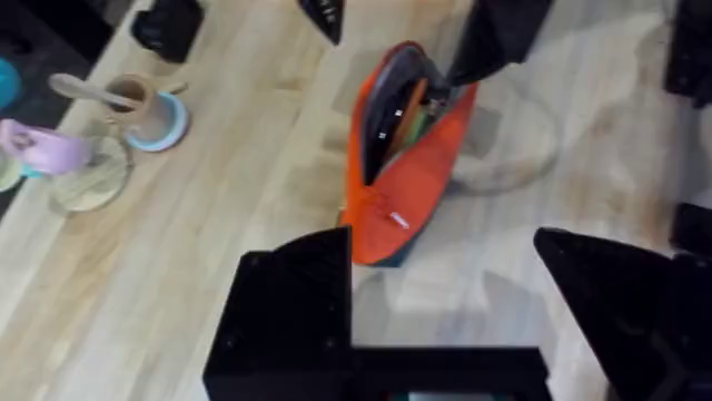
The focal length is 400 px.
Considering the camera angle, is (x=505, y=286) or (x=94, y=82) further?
(x=94, y=82)

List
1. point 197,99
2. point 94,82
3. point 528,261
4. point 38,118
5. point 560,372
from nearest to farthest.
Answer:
point 560,372, point 528,261, point 197,99, point 94,82, point 38,118

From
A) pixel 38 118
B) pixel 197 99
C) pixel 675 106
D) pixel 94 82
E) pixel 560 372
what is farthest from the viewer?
pixel 38 118

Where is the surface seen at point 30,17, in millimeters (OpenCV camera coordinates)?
(-1522, -884, 1913)

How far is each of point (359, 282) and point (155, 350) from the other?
228 mm

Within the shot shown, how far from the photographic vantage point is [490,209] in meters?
0.421

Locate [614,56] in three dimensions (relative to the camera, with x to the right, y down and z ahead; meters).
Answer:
(0.296, -0.167, 0.457)

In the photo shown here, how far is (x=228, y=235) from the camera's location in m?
0.456

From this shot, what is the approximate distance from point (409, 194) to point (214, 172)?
9.88 inches

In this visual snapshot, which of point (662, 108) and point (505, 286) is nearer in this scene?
point (505, 286)

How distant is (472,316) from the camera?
1.282ft

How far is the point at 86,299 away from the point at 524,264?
1.566 feet

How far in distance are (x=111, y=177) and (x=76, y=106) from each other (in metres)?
0.139

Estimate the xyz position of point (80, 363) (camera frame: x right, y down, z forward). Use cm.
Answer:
(-29.2, 17.1, 43.5)

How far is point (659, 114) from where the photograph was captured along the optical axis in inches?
16.84

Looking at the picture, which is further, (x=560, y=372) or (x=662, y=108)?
(x=662, y=108)

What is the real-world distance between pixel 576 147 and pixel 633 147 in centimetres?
5.5

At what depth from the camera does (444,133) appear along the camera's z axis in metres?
0.362

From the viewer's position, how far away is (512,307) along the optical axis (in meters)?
0.388

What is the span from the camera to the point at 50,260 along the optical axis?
18.95 inches

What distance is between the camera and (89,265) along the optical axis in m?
0.471

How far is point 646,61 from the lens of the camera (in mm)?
449

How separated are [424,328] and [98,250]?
383 millimetres
